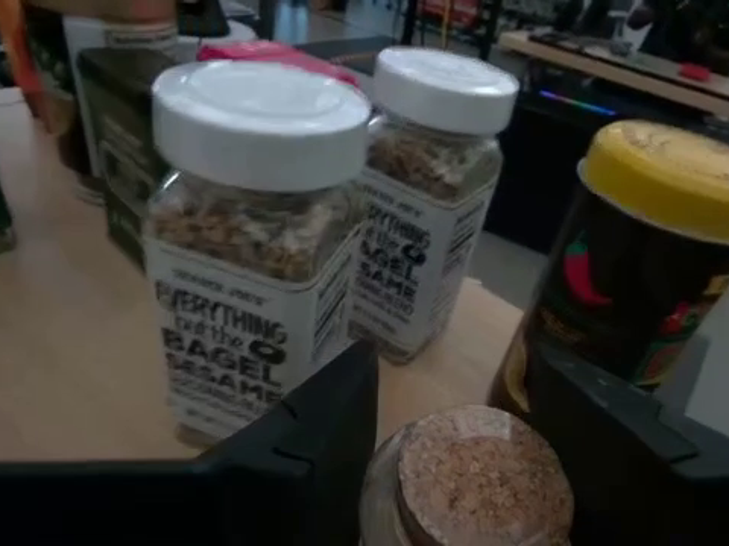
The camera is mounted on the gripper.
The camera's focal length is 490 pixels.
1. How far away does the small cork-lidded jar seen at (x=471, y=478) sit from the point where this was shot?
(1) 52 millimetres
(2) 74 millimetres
2
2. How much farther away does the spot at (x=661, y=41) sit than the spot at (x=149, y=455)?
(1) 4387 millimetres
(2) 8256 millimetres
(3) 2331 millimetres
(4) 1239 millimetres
3
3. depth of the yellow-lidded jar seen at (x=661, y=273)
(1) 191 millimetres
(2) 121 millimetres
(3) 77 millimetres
2
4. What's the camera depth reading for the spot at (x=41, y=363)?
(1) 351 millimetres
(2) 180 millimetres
2
